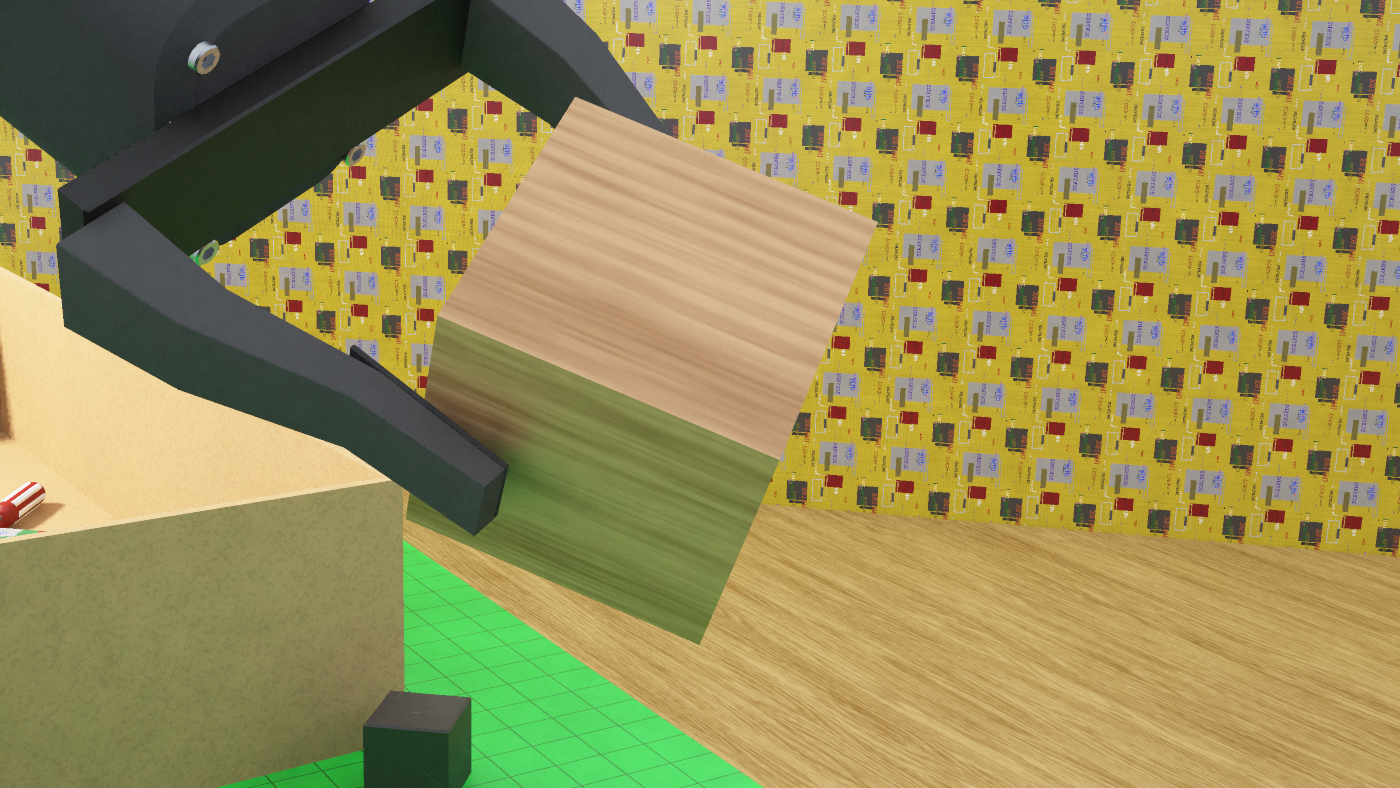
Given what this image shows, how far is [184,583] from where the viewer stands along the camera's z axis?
0.702 metres

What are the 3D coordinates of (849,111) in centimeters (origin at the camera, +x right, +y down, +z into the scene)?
(33.9, -64.1, 400.2)

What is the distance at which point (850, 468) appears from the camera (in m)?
4.193

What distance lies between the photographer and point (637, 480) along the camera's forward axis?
0.786 ft

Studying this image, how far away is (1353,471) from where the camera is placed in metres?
3.986

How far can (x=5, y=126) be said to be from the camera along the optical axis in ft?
14.363

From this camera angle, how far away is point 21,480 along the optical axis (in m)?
1.126

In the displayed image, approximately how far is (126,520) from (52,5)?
17.99 inches

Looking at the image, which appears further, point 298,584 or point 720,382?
point 298,584

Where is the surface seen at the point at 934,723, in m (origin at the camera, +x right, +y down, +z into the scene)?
(0.405, 0.569, 3.046)

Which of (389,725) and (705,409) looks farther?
(389,725)

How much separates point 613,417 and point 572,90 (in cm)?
8.0

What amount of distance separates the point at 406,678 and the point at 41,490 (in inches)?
13.89

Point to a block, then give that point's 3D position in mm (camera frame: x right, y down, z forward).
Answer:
(638, 360), at (-8, -4, 231)

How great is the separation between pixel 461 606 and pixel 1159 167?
324.1cm

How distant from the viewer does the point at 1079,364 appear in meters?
4.040

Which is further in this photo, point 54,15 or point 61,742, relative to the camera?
point 61,742

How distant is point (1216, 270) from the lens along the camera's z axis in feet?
12.921
